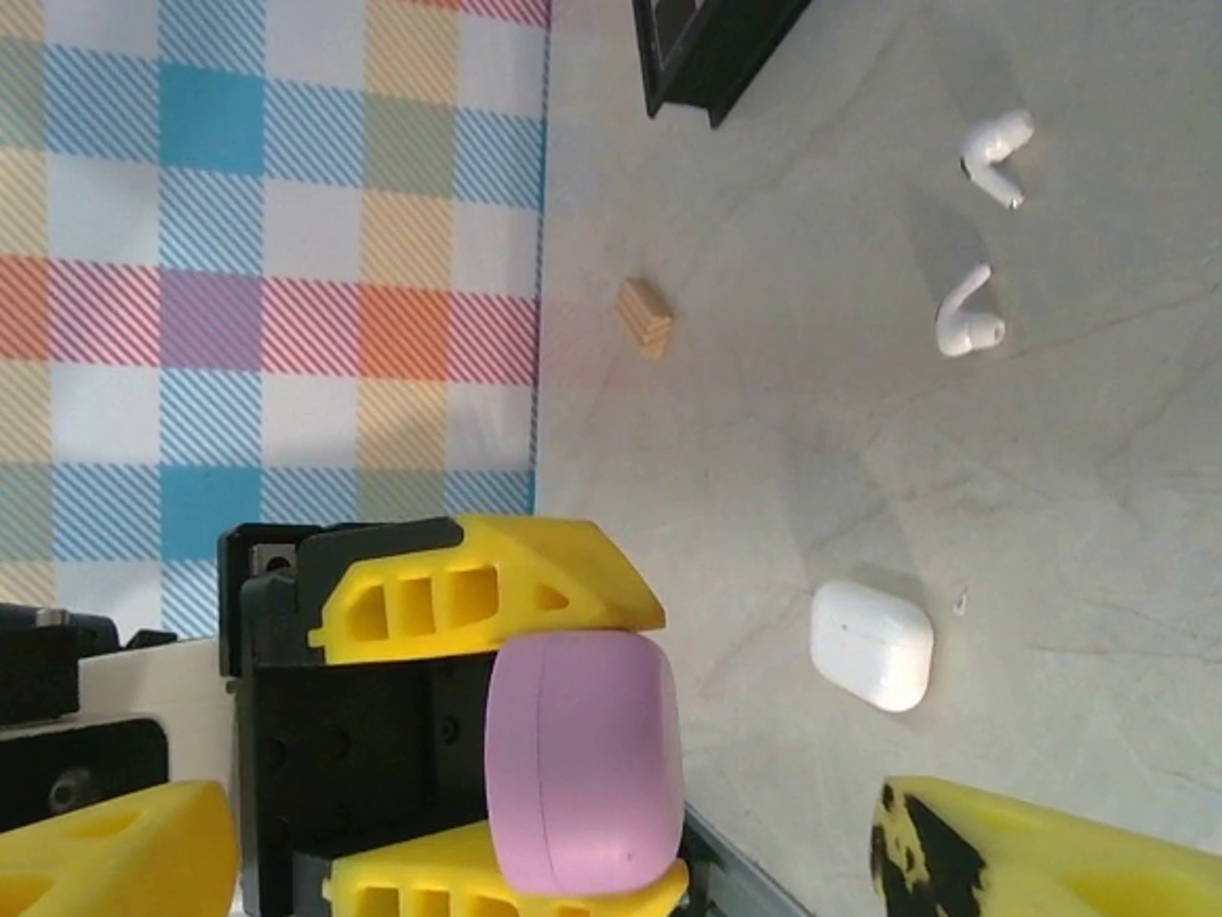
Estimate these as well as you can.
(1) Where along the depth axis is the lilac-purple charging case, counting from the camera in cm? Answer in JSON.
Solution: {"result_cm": 11.7}
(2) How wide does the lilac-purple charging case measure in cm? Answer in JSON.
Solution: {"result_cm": 3.0}
